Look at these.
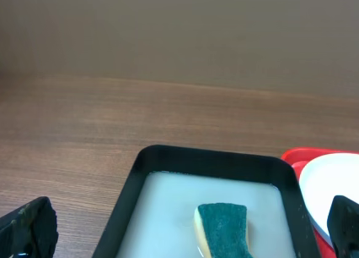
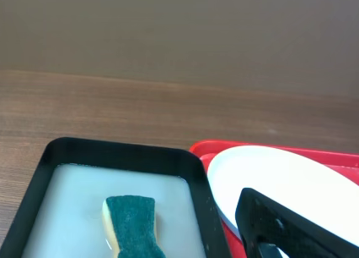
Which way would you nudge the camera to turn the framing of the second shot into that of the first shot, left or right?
left
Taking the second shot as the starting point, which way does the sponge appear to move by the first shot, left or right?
right
